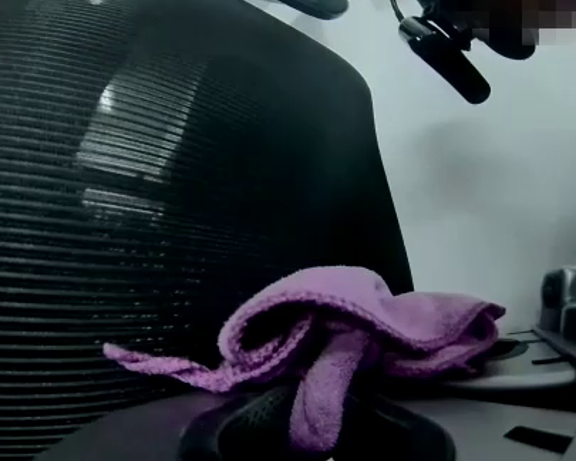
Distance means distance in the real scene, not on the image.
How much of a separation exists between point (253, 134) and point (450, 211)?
31.4 cm

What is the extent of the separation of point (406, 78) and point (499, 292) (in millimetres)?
438

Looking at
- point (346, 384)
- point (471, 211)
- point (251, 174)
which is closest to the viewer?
point (346, 384)

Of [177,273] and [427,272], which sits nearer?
[177,273]

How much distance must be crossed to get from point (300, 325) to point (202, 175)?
0.114 metres

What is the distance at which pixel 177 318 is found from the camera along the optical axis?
0.117 meters

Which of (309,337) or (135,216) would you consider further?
(135,216)

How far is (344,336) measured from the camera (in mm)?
85

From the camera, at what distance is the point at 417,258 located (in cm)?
32.2

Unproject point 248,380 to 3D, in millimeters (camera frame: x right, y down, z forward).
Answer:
(-18, 62, 75)

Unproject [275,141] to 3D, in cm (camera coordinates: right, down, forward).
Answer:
(-1.1, -7.1, 16.9)

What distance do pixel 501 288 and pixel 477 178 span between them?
173 millimetres

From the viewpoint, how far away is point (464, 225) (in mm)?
274

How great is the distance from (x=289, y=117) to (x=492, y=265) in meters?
0.338

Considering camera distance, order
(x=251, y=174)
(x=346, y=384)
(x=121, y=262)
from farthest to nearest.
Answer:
(x=251, y=174) > (x=121, y=262) > (x=346, y=384)

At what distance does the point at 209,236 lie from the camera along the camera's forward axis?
134 millimetres

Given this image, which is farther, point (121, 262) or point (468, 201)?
point (468, 201)

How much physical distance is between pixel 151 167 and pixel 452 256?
1.274 ft

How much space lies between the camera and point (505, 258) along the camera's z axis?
22.1cm

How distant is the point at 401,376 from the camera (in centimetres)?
7.7

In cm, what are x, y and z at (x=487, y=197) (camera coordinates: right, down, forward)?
(29.7, -6.4, 25.0)

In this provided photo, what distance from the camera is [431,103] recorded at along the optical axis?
329 mm

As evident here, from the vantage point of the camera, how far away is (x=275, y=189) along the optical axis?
0.159m
